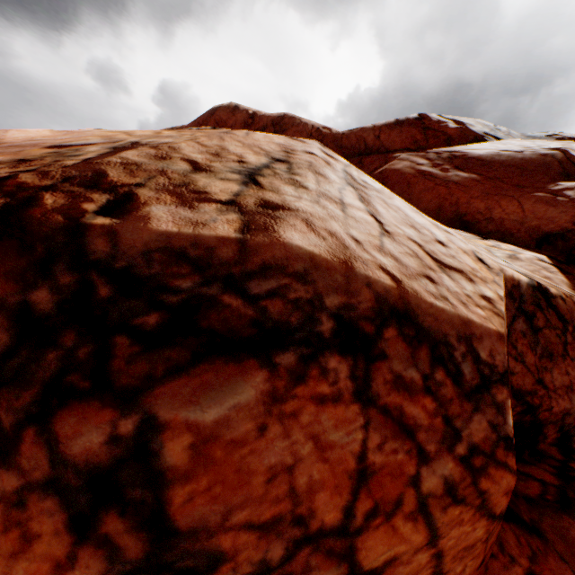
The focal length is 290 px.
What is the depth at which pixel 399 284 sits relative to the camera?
10.1 ft

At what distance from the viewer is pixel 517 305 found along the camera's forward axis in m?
5.04

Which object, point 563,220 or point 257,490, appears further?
point 563,220

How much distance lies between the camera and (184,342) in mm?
2230

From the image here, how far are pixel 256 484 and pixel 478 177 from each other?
12.2 m

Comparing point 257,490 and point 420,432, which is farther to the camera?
point 420,432

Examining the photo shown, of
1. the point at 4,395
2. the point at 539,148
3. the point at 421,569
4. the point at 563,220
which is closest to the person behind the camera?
the point at 4,395

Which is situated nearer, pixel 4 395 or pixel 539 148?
pixel 4 395

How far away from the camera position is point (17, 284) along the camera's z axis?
80.8 inches

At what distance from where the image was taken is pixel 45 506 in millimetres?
1868

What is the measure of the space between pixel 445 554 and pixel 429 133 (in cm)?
1627

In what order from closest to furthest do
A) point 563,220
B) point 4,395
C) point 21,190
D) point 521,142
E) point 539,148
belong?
1. point 4,395
2. point 21,190
3. point 563,220
4. point 539,148
5. point 521,142

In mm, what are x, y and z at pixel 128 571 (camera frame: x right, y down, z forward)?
(-1077, 1932, 1953)

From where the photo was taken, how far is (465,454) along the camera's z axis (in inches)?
119

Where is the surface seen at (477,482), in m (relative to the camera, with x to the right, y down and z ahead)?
(1.98, 2.03, 2.99)

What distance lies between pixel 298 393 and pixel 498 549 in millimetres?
4260

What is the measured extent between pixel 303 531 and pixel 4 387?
95.4 inches

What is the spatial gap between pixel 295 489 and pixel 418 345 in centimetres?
181

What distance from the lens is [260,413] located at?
2.32m

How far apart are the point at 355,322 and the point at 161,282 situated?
1.77 meters

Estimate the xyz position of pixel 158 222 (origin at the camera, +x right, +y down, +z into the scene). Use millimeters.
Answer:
(-1089, -550, 2428)

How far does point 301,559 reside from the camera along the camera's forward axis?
228 cm

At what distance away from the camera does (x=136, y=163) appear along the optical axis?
3156 mm
